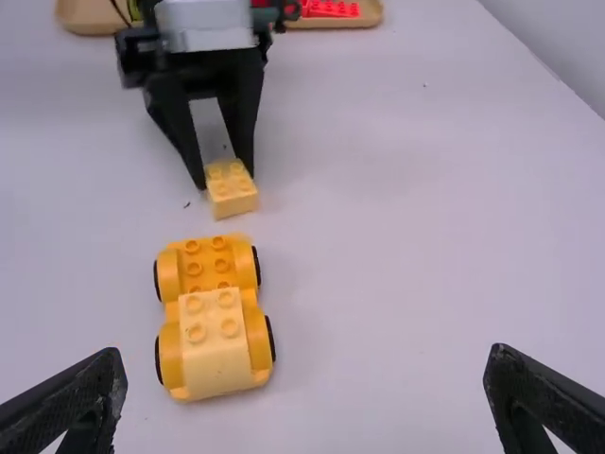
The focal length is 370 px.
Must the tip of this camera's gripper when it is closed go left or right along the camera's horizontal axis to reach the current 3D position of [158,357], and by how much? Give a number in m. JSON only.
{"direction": "left", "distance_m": 0.074}

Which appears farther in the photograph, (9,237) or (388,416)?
(9,237)

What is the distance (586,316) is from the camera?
0.252 m

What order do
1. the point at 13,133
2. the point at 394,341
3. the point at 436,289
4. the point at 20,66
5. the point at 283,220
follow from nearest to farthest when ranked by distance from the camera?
the point at 394,341 < the point at 436,289 < the point at 283,220 < the point at 13,133 < the point at 20,66

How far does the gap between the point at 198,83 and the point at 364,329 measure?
205 mm

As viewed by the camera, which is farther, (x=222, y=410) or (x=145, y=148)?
(x=145, y=148)

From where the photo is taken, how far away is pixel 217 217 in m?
0.266

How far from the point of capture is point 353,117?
0.353 meters

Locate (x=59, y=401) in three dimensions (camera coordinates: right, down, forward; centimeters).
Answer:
(-4.7, 3.3, 7.1)

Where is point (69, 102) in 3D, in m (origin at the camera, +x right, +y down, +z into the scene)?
(-0.210, -0.116, 0.329)

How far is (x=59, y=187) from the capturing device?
27.5cm

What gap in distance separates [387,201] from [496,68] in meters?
0.270

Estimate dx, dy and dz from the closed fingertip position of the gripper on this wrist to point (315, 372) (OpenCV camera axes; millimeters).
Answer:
(6, 47, 120)

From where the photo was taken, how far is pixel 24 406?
0.065 meters

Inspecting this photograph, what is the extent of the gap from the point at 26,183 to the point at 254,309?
0.681ft

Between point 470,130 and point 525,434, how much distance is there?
0.334 m

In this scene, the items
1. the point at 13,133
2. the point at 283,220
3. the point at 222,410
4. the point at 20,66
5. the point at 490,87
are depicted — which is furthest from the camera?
the point at 490,87

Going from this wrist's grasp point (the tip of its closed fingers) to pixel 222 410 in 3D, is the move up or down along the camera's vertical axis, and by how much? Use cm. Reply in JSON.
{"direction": "down", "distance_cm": 6.2}

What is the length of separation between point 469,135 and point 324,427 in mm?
291

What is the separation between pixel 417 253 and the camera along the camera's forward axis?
0.883 feet

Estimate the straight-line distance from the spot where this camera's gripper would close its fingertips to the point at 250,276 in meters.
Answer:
0.128

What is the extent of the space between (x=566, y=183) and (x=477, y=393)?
0.223 m

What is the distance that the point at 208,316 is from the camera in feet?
0.616

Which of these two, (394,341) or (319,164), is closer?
(394,341)

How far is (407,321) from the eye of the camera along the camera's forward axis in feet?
0.781

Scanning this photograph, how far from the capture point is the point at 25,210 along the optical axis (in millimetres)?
260

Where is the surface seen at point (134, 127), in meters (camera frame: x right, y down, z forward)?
(-0.146, -0.090, 0.319)
